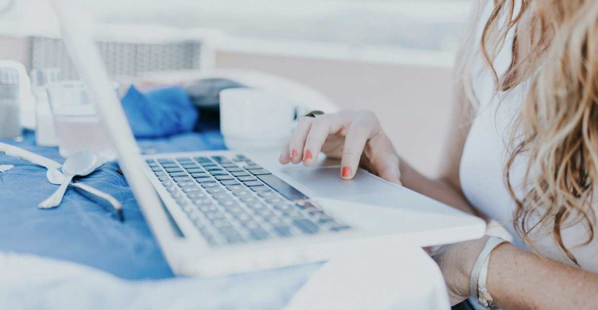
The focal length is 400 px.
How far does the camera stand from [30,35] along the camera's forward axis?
108cm

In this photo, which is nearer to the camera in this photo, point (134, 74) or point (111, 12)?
point (134, 74)

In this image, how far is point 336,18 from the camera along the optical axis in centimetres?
322

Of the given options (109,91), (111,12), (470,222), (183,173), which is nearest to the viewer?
(109,91)

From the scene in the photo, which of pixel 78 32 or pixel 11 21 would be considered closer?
pixel 78 32

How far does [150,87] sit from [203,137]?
0.21 m

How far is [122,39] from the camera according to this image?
2.03 meters

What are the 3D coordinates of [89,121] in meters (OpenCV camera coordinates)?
(-0.32, -0.05, 0.61)

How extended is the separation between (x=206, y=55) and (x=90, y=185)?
1.98 m

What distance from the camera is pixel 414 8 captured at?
294cm

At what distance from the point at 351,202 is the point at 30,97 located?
68 centimetres

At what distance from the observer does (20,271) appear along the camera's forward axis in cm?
30

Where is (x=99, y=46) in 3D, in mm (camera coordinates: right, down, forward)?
(-924, -504, 1833)

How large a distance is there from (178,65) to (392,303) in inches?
82.7

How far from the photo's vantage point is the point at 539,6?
0.42 m

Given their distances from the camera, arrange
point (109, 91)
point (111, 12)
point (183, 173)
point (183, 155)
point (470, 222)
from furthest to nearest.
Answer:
point (111, 12), point (183, 155), point (183, 173), point (470, 222), point (109, 91)

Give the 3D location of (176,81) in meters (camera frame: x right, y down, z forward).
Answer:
(-0.34, -0.20, 1.09)

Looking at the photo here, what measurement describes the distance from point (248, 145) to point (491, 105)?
15.9 inches

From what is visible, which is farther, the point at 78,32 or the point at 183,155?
the point at 183,155

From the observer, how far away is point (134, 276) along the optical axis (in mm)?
293

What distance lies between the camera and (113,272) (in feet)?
0.96

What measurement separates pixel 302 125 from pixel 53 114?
15.5 inches

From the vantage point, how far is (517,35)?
23.3 inches
